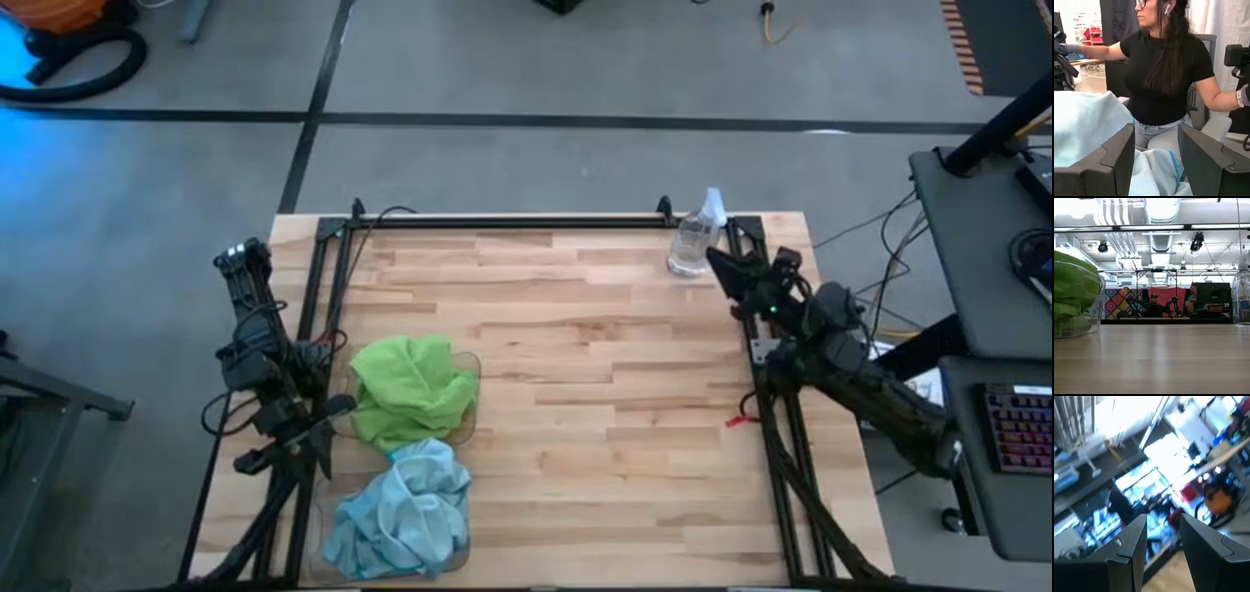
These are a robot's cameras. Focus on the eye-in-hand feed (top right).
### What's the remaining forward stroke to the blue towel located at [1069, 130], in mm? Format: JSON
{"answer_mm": 46}

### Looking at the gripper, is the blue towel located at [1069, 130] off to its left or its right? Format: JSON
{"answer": "left"}

